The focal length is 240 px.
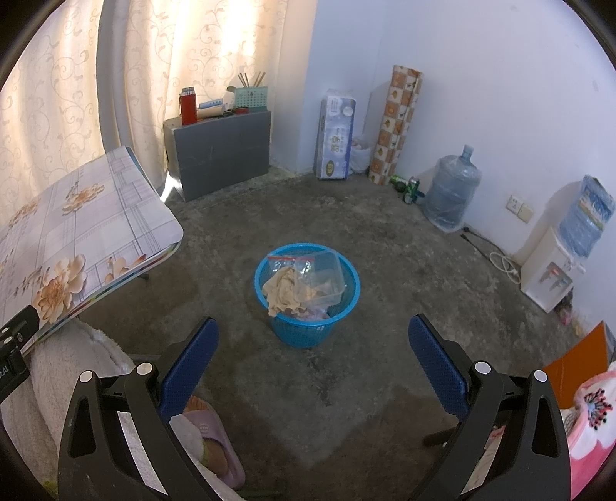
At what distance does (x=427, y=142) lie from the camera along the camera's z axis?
120.8 centimetres

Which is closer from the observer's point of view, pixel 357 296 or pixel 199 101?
pixel 357 296

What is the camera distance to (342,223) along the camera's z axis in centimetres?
107.7

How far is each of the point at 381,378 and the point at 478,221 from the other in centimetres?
115.3

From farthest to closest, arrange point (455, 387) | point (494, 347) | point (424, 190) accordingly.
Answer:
point (424, 190)
point (494, 347)
point (455, 387)

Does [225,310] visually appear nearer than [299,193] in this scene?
Yes

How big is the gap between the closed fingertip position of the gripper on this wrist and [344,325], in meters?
0.60

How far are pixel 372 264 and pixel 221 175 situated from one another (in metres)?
0.87

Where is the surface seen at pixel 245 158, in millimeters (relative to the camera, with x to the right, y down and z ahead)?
(-369, -514, 1167)

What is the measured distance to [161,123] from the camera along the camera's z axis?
35.65 inches

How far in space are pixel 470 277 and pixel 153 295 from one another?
129.2 centimetres

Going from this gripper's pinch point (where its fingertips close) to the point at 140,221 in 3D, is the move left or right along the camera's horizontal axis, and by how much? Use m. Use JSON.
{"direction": "left", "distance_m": 0.225}

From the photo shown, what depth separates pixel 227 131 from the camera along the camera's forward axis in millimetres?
990

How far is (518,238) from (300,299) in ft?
4.48

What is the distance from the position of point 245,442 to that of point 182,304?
1.509 ft

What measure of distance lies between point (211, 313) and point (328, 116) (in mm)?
1101

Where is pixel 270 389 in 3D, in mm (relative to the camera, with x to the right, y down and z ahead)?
(-114, 345, 530)

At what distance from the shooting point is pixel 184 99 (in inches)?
30.44

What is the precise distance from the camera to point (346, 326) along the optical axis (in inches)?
27.40

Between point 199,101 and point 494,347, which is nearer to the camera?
point 494,347

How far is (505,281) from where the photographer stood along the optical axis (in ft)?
3.06

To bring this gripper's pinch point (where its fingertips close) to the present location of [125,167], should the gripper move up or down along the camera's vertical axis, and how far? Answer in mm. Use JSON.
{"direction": "up", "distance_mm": 224}

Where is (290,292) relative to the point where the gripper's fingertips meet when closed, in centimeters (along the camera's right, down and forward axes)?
(-5.2, 4.6, 37.6)

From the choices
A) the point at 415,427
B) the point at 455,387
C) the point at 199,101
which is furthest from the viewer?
the point at 199,101

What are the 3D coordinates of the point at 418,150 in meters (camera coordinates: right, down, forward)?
(0.646, -0.646, 1.272)

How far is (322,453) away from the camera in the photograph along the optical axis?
16.57 inches

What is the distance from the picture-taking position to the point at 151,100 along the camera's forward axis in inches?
29.75
